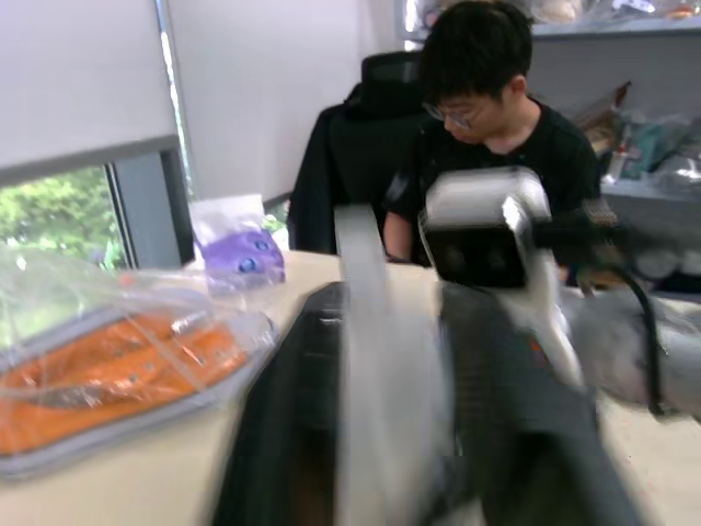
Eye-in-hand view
Question: Farther one, the point at 531,345 or the point at 26,322?
Answer: point at 26,322

Question: What's the z-distance of the point at 253,388 from the camera? (Unit: inches) Just the number.
Answer: 2.7

Question: Determine the distance from the point at 233,289 to the point at 658,390. (Unit: inches) Just the number.
Answer: 15.1

Question: Who is nearer to the camera, the point at 208,210 or the point at 658,390?
Answer: point at 658,390

Question: From this vantage point, how far off is the point at 233,289? (Unit: inches) Just the number.
Answer: 18.6

Question: I want to know how far the point at 477,114 is from the camera. (Unit: inches) Just the number.
Answer: 32.8

